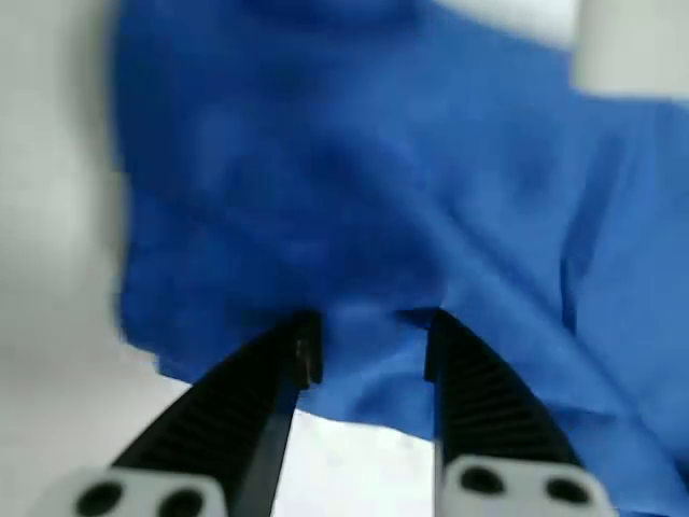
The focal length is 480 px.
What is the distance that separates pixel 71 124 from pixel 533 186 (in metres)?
0.13

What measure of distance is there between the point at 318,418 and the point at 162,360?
0.190 ft

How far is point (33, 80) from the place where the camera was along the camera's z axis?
4.86 inches

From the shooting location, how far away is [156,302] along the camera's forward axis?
146 mm

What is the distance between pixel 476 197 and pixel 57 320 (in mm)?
134

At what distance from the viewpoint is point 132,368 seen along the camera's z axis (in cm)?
16.3

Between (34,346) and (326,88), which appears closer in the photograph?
(326,88)

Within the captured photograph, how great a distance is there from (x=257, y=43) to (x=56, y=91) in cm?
5.4

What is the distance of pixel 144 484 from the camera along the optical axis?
0.240 ft

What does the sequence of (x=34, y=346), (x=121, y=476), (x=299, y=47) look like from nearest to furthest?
(x=121, y=476) → (x=299, y=47) → (x=34, y=346)

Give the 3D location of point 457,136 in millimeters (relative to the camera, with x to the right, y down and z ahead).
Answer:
(30, -33, 131)

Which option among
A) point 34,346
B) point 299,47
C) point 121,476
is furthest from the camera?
point 34,346

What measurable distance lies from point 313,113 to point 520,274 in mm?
77

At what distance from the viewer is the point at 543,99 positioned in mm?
126

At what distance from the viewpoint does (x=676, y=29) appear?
12.0 centimetres

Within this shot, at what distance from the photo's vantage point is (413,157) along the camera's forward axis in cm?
13.1

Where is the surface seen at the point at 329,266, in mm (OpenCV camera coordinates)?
(-4, 2, 142)

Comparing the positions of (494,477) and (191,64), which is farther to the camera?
(191,64)

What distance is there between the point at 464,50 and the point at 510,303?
0.239 feet

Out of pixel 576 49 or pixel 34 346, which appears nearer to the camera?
pixel 576 49

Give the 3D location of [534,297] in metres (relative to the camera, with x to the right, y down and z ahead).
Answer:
(0.058, 0.012, 0.149)

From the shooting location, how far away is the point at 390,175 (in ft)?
0.43

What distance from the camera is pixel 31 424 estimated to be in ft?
0.57
